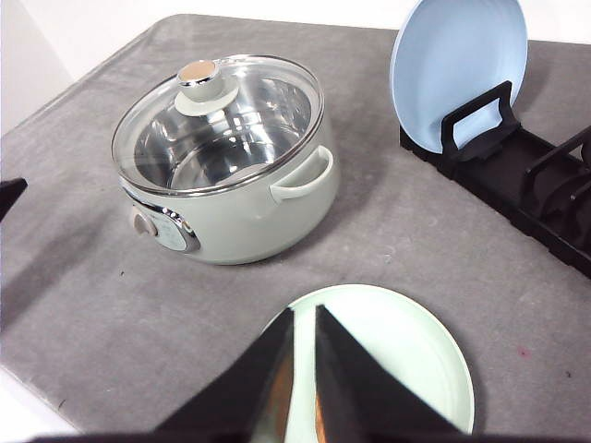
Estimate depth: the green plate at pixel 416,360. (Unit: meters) 0.385 meters, roughly.
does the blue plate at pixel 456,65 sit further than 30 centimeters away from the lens yes
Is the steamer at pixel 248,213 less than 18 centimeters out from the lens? no
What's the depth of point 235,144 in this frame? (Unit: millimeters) 570 millimeters or so.
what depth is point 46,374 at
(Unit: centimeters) Depth: 45.2 centimeters.
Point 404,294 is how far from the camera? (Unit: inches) Depth: 17.1 inches.
